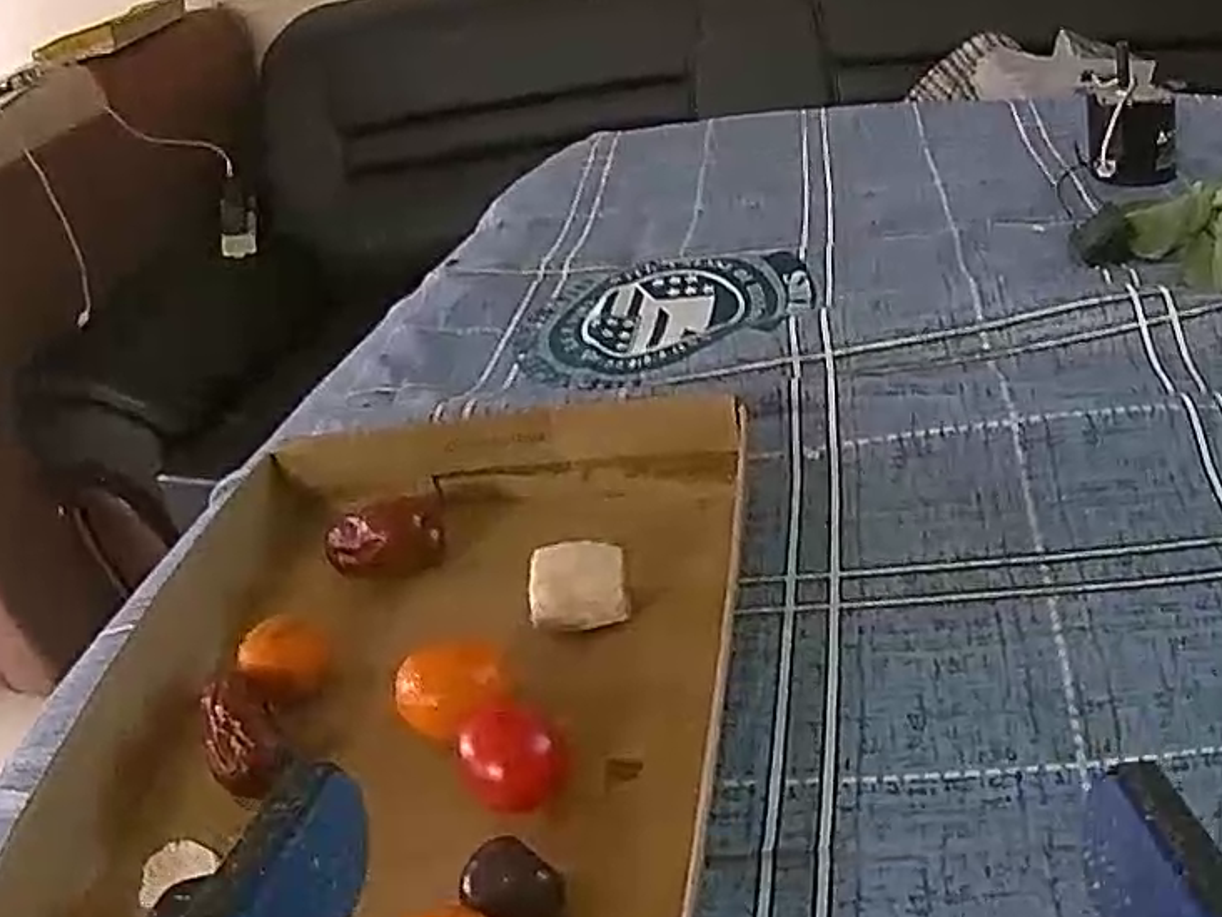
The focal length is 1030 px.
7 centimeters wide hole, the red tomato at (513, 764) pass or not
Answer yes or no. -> Yes.
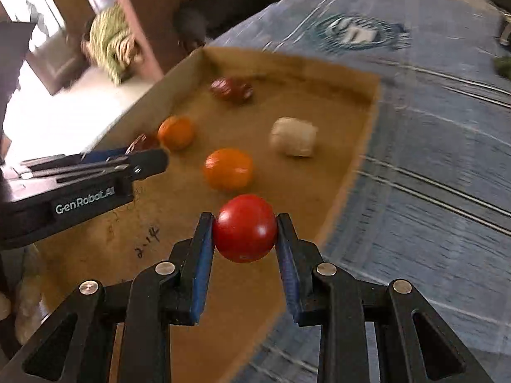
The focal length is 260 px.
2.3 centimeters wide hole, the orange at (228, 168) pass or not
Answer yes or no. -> No.
